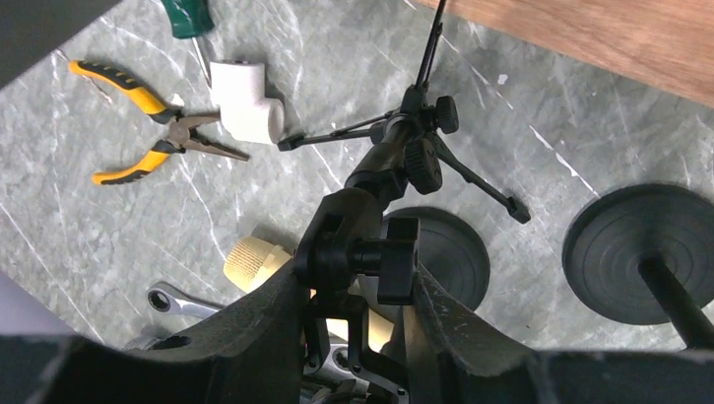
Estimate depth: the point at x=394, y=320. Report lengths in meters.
0.37
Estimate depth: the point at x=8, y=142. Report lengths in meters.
0.43
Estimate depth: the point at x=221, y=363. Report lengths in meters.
0.06
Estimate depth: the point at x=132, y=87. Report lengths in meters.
0.35
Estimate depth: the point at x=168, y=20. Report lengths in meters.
0.34
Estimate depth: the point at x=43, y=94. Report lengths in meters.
0.39
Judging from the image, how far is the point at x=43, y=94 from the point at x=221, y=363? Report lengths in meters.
0.44
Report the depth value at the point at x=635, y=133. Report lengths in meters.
0.28
